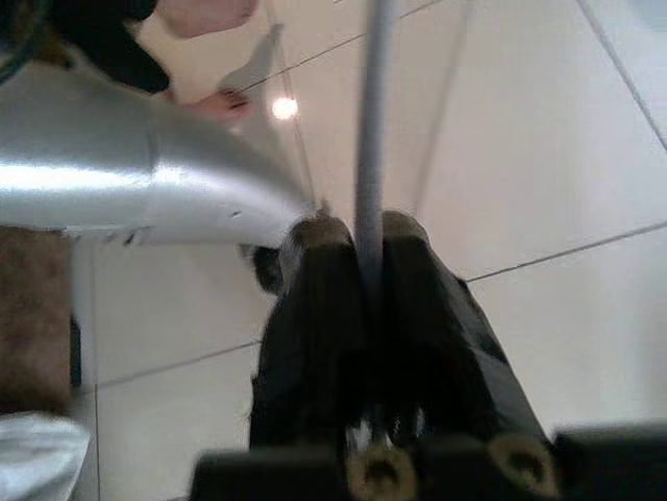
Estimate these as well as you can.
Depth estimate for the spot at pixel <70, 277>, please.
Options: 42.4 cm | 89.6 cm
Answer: 89.6 cm
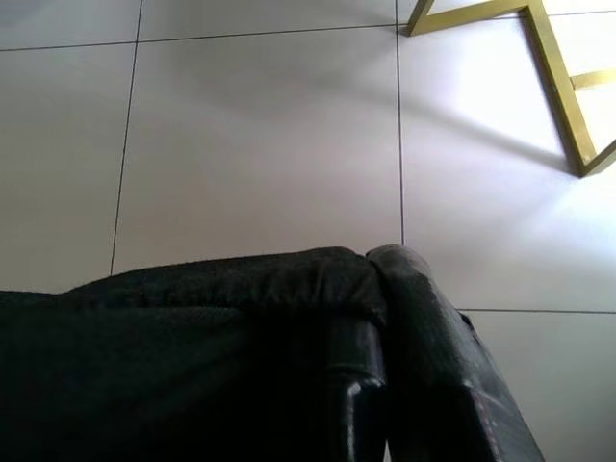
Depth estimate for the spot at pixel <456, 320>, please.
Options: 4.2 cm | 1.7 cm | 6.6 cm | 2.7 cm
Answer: 6.6 cm
